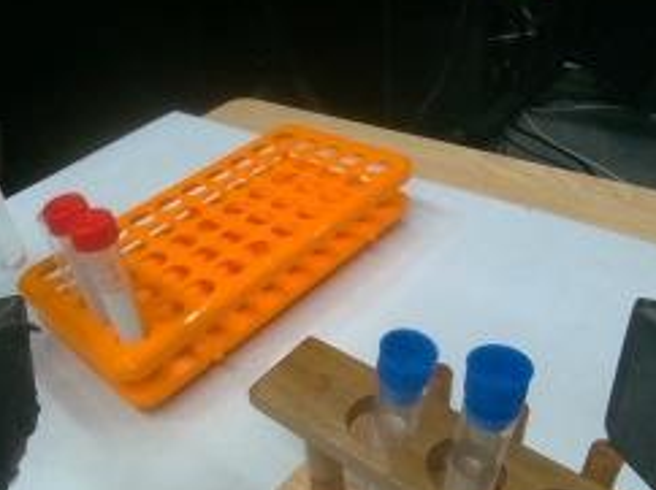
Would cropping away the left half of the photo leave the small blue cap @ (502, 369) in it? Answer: Yes
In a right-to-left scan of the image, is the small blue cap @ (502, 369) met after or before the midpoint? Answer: Before
